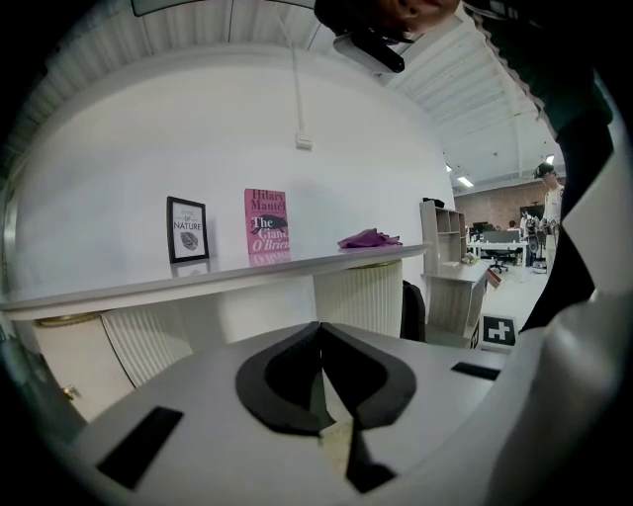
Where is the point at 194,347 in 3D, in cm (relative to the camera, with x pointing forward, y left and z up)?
(50.8, 56.9, -44.6)

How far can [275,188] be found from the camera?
641 millimetres

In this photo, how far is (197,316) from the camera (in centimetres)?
52.7

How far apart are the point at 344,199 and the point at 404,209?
20.06 inches

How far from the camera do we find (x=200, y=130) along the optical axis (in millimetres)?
492

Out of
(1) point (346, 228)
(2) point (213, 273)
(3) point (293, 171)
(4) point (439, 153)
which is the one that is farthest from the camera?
(4) point (439, 153)

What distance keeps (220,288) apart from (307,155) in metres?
0.768

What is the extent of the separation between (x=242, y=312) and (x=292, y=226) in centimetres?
45.3

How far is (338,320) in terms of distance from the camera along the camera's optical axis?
1.192ft

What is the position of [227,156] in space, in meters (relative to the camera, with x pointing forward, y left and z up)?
(0.556, 0.405, 0.435)

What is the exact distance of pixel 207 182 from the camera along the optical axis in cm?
52.9

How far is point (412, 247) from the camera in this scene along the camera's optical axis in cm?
27.8

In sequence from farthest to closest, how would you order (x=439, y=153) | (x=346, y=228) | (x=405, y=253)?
(x=439, y=153), (x=346, y=228), (x=405, y=253)

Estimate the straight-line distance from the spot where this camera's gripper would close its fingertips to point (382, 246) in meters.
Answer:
0.248

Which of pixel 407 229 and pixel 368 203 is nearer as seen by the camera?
pixel 368 203

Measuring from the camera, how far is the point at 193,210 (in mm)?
409

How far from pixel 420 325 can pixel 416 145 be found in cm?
153.0

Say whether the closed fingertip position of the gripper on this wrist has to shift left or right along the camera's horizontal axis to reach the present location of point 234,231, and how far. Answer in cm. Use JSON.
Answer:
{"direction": "left", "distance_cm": 35.3}

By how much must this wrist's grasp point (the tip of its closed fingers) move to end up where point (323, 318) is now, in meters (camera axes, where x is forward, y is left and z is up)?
(0.302, -0.013, -0.142)

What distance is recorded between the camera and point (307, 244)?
696 mm

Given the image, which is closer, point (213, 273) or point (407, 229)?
point (213, 273)

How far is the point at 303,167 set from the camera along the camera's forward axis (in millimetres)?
687

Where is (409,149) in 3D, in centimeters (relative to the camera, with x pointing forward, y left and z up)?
(103.6, -81.6, 89.7)

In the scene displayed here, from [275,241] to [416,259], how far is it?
1.031 meters

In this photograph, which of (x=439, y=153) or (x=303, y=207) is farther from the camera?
(x=439, y=153)

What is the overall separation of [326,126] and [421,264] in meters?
1.182

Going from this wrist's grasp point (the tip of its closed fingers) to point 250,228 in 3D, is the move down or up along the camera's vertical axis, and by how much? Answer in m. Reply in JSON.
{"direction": "up", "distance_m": 0.134}
